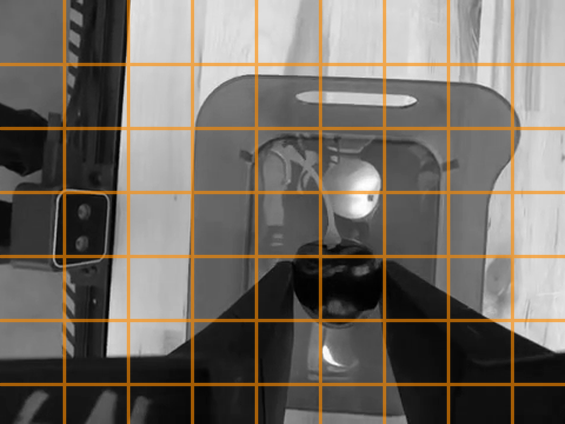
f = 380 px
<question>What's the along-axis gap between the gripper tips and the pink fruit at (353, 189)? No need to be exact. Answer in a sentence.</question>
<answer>In the pointing direction, the distance still to close between the jaws and the pink fruit at (353, 189) is 11 cm.</answer>
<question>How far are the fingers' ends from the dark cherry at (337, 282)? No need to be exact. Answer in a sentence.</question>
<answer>The dark cherry at (337, 282) is located 1 cm from the end effector's fingertips.</answer>
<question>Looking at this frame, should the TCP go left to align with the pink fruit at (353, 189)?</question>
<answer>Nope</answer>
